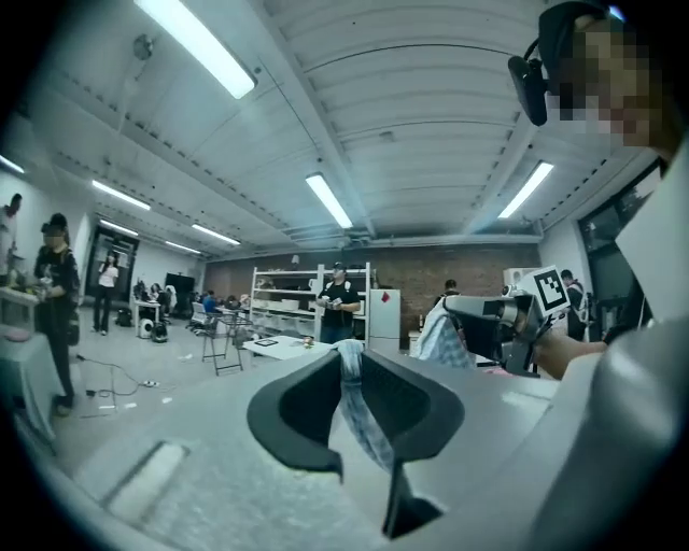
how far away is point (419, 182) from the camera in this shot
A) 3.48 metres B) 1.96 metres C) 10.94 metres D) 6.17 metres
B) 1.96 metres

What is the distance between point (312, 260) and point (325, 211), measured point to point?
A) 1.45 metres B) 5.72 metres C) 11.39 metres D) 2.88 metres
A) 1.45 metres

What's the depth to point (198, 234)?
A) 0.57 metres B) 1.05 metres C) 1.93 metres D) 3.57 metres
D) 3.57 metres

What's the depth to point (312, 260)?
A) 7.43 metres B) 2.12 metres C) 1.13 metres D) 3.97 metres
D) 3.97 metres

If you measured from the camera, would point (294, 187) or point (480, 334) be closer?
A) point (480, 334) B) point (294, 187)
A) point (480, 334)

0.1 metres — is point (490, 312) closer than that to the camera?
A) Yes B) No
B) No

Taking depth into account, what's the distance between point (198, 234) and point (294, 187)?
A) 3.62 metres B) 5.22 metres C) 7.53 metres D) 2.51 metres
A) 3.62 metres

